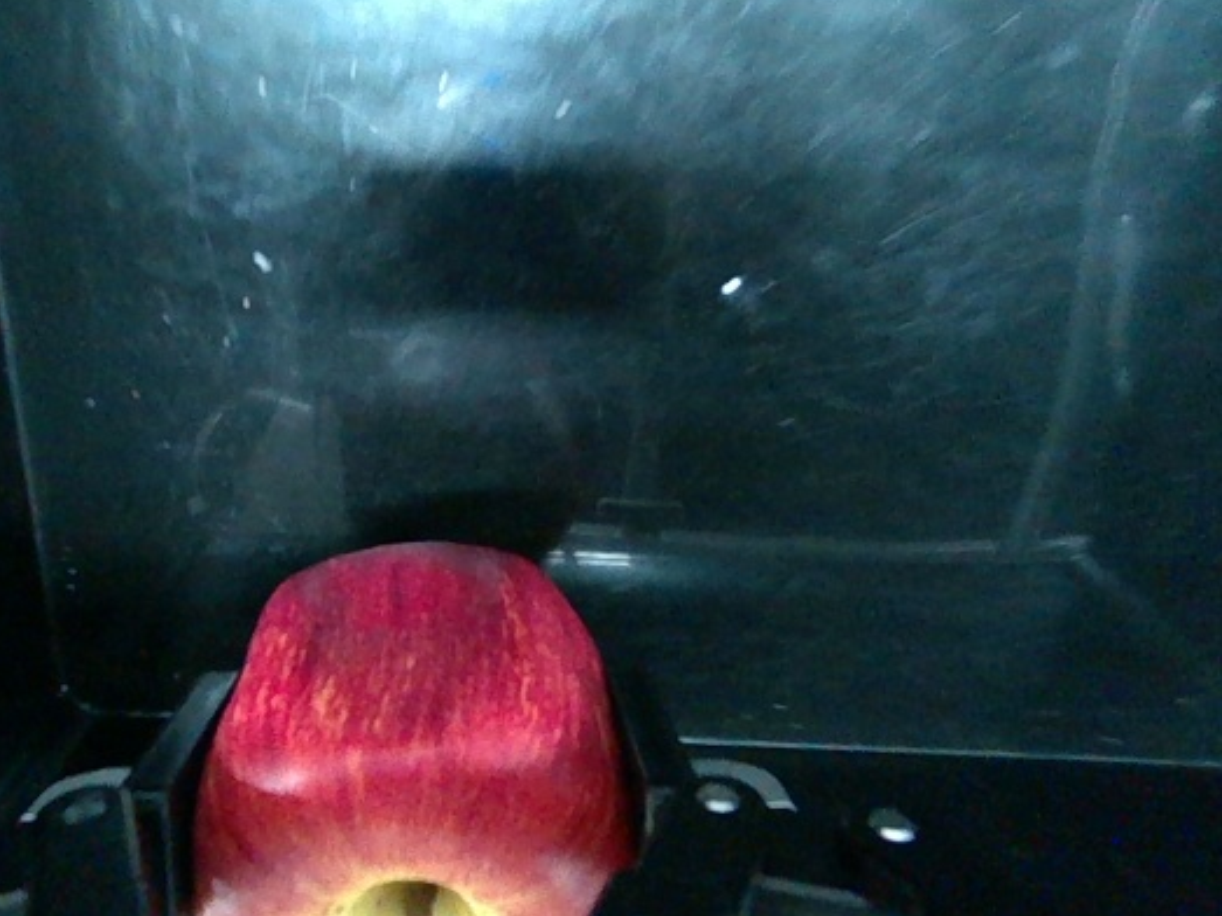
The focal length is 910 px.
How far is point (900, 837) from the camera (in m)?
0.101
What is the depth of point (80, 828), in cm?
10.7
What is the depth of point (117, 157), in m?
0.173
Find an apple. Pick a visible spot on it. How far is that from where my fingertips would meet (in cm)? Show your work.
Where the fingertips would meet: pixel (427, 710), depth ≈ 16.4 cm
Apple: pixel (417, 753), depth ≈ 11.5 cm
Forward = object depth − fingertip depth = 11.5 − 16.4 = -4.9 cm
Right of the fingertips ≈ 0.2 cm
Down from the fingertips ≈ -1.3 cm
Total distance = √(forward² + right² + down²) = √((-4.9)² + 0.2² + (-1.3)²) = 5.1 cm
